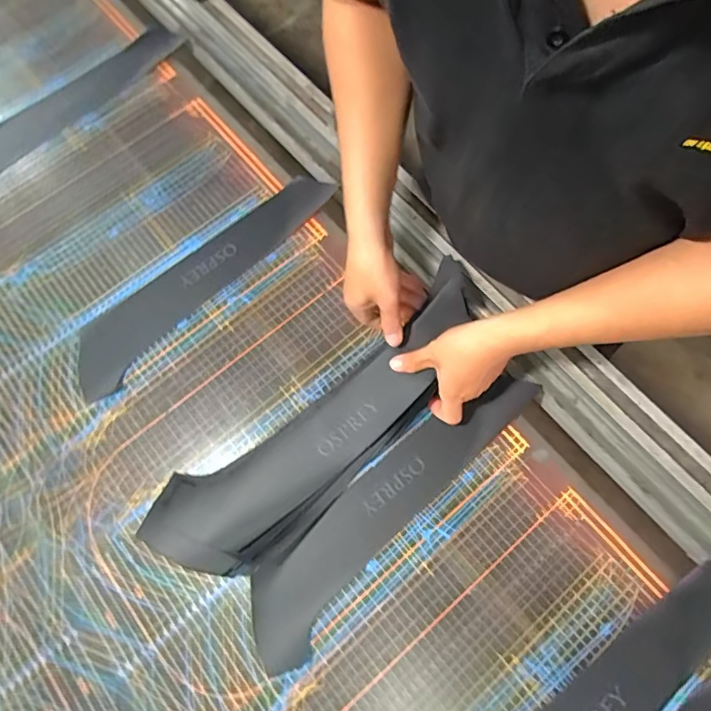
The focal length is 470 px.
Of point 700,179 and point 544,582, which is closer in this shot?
point 700,179

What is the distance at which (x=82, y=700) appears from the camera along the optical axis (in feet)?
1.702

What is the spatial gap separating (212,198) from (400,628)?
2.049ft

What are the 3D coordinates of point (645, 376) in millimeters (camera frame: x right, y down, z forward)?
(829, 59, 1358)

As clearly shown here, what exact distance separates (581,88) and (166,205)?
61.6 centimetres

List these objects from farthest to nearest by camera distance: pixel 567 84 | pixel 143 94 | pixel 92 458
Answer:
pixel 143 94
pixel 92 458
pixel 567 84

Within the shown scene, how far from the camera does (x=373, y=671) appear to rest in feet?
1.701

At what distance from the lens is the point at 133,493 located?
0.580 meters

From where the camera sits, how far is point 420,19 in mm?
278

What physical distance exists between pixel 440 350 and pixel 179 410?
33.9 centimetres

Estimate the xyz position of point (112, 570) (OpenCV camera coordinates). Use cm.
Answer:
(-28.3, 25.1, 55.4)

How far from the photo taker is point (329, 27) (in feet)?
1.467

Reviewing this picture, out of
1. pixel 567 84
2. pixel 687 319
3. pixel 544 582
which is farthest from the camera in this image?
pixel 544 582

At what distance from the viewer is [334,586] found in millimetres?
542

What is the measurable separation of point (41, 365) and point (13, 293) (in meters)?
0.123

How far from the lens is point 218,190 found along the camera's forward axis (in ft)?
2.334

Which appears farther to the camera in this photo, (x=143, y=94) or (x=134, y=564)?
(x=143, y=94)

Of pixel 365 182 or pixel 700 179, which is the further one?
pixel 365 182

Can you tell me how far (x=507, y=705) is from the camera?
50.4 cm

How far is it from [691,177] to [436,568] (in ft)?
1.491

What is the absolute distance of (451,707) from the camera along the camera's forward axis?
0.506 m

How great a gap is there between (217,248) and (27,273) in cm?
27.3

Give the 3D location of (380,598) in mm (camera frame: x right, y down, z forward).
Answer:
(28, 275, 539)
